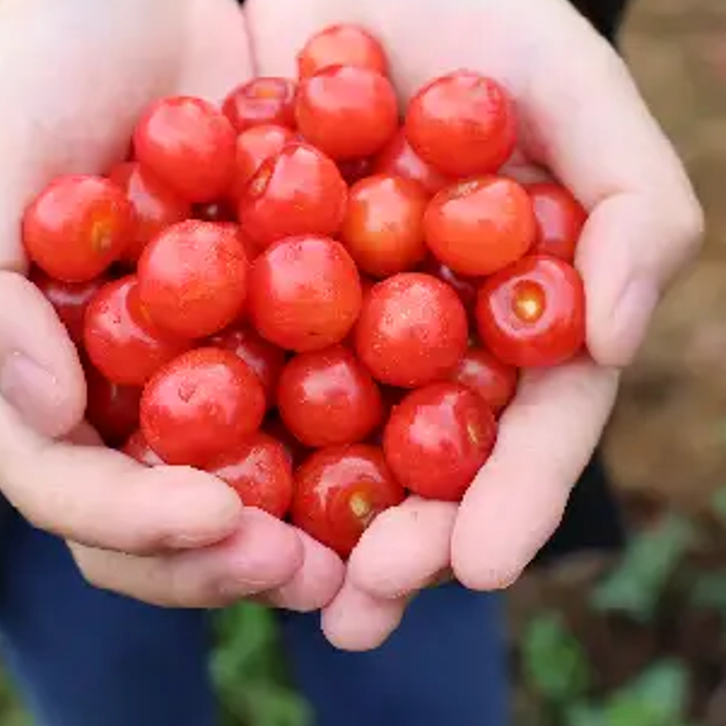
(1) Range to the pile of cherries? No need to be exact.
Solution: 47 cm, roughly.
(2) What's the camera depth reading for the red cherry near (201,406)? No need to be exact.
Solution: Around 45 cm.
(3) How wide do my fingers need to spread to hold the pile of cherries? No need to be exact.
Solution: Somewhere near 10 cm.
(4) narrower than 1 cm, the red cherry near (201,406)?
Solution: no
